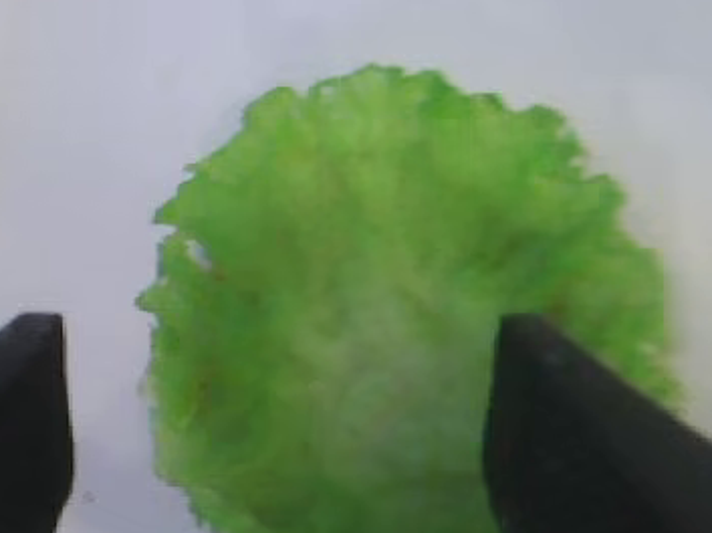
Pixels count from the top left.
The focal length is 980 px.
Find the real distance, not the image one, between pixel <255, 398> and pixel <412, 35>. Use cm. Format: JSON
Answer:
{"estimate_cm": 8.6}
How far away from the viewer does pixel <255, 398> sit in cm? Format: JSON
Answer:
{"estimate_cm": 21.5}
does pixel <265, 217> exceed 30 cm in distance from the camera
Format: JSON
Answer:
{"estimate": false}
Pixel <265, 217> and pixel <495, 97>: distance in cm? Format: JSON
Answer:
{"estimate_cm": 5.5}
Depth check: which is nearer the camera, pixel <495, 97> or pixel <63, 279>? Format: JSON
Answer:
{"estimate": "pixel <495, 97>"}
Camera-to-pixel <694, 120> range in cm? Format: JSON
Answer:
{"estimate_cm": 18.8}
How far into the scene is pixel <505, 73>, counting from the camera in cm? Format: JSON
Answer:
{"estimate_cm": 20.5}
